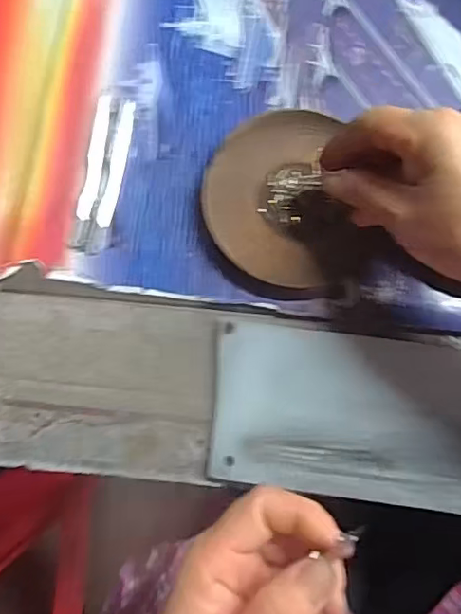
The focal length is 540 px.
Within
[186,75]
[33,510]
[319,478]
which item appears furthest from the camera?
[33,510]

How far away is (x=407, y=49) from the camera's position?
14.51 inches

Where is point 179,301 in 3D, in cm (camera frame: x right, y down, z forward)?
(-3.2, -0.4, 34.4)

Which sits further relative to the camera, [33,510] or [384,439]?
[33,510]

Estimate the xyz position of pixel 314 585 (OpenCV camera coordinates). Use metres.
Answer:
(0.035, 0.115, 0.239)

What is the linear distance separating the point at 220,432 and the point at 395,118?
20.1cm

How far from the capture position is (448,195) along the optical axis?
0.807ft

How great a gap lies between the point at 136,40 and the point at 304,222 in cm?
17.7

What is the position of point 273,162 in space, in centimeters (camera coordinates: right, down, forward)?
(2.9, -9.7, 35.5)

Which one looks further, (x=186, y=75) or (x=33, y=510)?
(x=33, y=510)

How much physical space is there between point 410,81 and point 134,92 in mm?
192

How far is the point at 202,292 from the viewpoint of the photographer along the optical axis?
1.128 ft

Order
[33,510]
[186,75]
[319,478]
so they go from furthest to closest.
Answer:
[33,510], [186,75], [319,478]

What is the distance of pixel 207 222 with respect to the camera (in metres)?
0.337

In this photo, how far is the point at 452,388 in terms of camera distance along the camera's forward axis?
337 millimetres

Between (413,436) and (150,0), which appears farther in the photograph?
(150,0)

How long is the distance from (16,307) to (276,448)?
7.18 inches

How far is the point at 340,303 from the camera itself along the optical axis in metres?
0.343

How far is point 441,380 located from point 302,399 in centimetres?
8.6

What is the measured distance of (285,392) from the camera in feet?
1.098

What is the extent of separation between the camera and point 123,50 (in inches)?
14.44

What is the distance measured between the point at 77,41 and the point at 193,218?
0.155 m

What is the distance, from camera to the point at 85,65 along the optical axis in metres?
0.363
